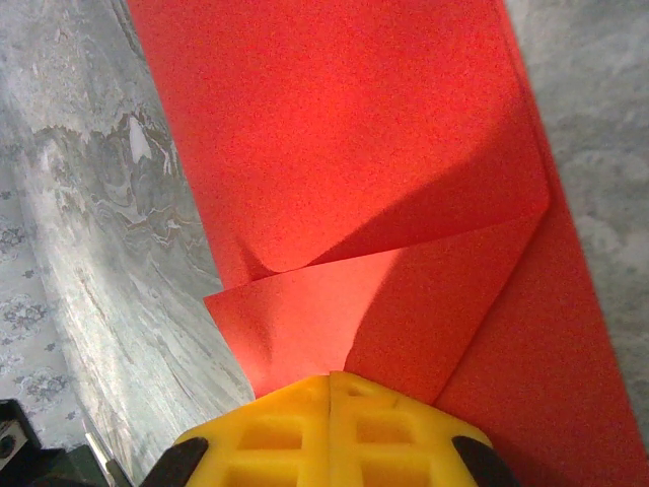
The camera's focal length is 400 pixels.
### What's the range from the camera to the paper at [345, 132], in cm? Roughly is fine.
The paper at [345, 132] sits about 7 centimetres away.

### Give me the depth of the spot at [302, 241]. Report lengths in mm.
Maybe 91 millimetres.

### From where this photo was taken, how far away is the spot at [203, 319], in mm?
Around 149 millimetres.

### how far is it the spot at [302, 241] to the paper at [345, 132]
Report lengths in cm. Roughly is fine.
I'd say 3 centimetres.

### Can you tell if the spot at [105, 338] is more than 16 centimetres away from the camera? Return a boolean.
true

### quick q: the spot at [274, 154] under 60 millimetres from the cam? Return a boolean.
false

